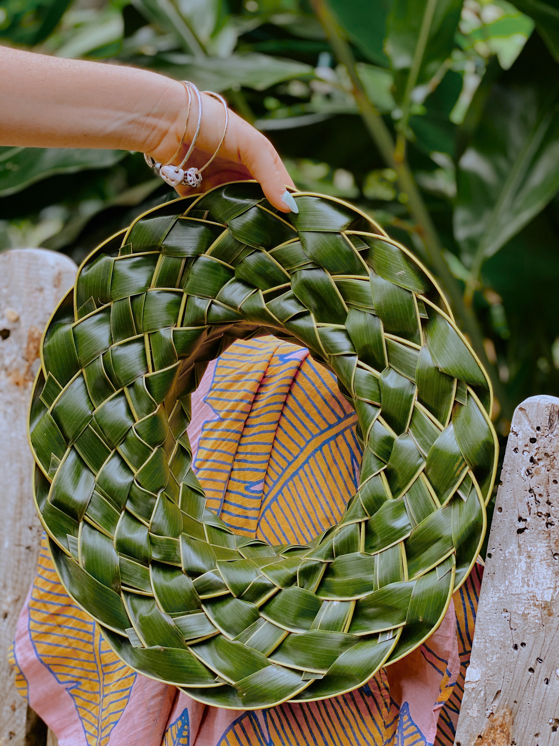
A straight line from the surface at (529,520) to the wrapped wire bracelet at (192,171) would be 0.347 meters long.
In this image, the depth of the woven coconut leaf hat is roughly 0.593 meters.
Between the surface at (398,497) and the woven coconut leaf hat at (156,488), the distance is 0.174 meters.
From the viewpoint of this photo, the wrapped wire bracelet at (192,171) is 0.603 meters away.
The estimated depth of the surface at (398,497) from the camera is 0.544 meters.
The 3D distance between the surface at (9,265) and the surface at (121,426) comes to 0.298 meters.
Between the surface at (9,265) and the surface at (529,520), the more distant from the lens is the surface at (9,265).
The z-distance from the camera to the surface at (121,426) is 0.604 meters.
